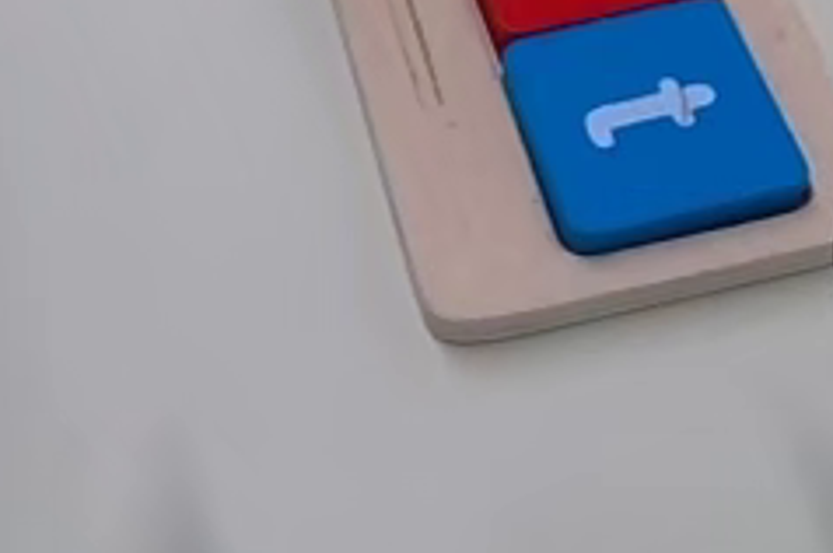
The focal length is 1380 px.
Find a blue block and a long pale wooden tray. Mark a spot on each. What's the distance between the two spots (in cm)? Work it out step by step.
Blue block: at (652, 127), depth ~ 17.6 cm
Long pale wooden tray: at (491, 271), depth ~ 17.8 cm
Offset in the image plane ~ 2.8 cm
Depth offset = 17.8 - 17.6 = 0.2 cm
Straight-line distance = sqrt(offset in the image plane**2 + depth offset**2) = sqrt(2.8**2 + 0.2**2) = 2.8 cm
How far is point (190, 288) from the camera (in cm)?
18.7
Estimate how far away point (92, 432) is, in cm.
17.8
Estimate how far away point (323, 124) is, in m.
0.200
